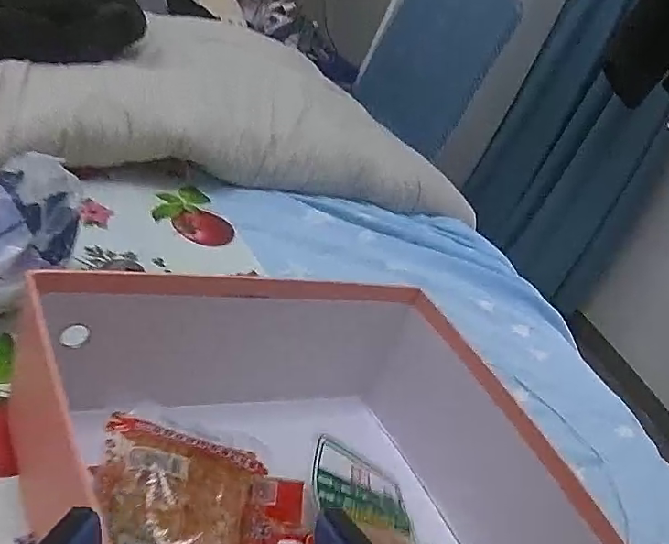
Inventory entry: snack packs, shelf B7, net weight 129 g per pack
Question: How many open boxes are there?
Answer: One

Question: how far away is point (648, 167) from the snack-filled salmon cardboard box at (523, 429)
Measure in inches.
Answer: 77.9

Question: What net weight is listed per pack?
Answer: The listed net weight is 129 g per pack.

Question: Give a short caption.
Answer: Open box of packaged snacks on a bed

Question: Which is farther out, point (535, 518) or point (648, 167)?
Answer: point (648, 167)

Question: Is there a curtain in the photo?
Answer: Yes, a blue one

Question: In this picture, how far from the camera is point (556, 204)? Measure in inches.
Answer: 91.8

